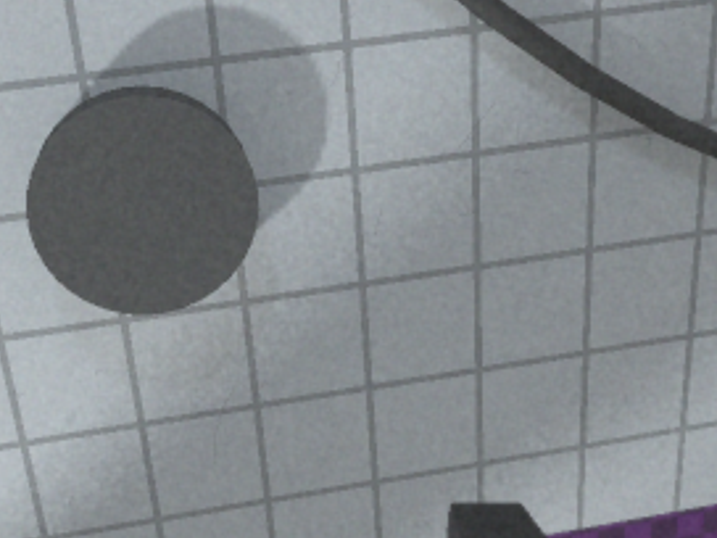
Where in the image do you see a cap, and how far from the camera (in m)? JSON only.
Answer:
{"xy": [141, 201], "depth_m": 0.205}

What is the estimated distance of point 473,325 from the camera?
257mm

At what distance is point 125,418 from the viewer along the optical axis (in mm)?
242

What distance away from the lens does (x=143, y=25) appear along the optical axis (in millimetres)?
202

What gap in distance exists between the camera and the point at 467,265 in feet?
0.82

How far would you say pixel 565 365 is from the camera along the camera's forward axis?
27.0 cm

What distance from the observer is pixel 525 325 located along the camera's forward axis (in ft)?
0.86
